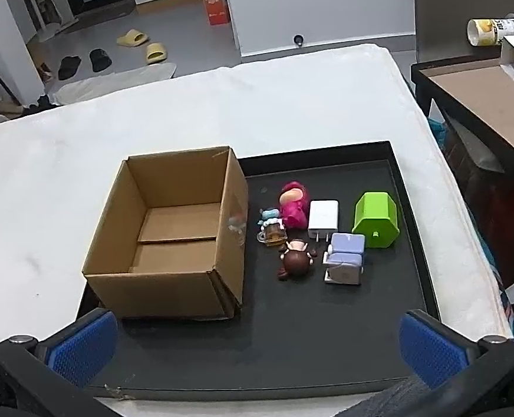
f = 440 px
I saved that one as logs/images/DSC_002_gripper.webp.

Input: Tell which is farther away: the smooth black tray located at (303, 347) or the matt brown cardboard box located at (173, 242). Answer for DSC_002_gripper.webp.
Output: It's the matt brown cardboard box.
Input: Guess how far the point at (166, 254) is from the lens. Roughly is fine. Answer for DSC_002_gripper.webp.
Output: I'd estimate 526 mm.
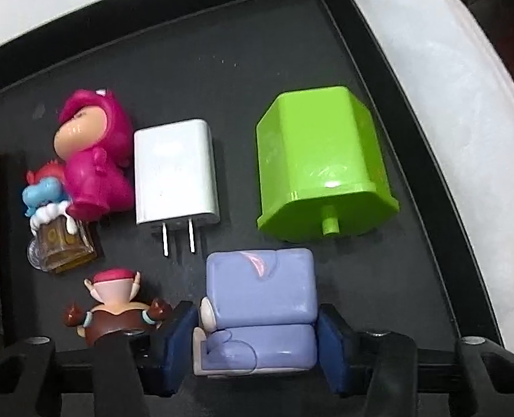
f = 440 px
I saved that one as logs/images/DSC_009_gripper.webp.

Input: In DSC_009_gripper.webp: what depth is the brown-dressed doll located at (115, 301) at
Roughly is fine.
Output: Depth: 160 mm.
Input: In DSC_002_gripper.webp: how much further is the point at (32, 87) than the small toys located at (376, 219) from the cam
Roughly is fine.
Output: 1404 mm, approximately.
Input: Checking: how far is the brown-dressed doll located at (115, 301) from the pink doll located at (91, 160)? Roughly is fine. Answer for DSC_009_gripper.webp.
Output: About 60 mm apart.
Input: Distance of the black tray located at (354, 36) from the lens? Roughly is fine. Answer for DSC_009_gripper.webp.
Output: The camera is 196 mm from the black tray located at (354, 36).
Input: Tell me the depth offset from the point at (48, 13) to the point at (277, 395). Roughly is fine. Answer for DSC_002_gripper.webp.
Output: Something like -2435 mm.
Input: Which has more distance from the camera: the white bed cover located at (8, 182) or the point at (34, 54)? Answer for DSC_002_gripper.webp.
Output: My answer is the point at (34, 54).
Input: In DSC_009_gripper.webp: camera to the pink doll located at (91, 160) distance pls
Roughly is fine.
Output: The camera is 175 mm from the pink doll located at (91, 160).
